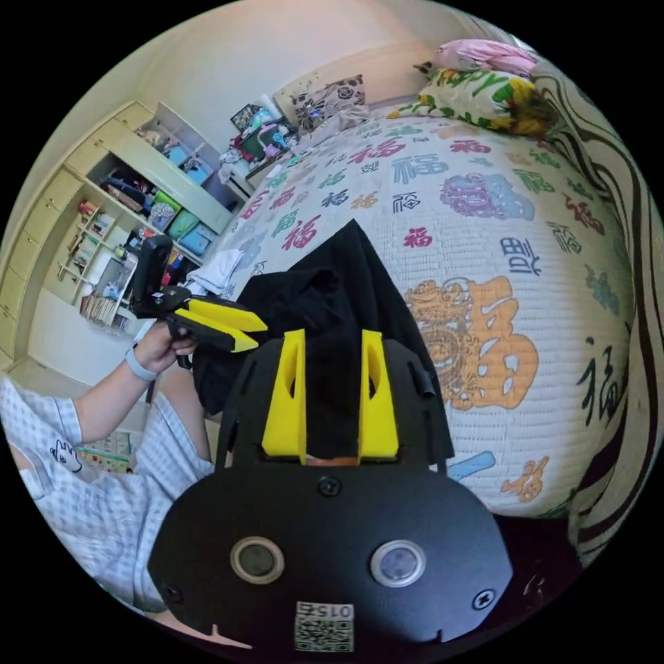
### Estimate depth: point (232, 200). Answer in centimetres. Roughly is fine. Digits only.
240

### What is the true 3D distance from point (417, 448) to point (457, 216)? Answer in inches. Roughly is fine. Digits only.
14

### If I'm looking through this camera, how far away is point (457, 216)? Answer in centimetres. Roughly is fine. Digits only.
25

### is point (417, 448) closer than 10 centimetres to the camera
yes

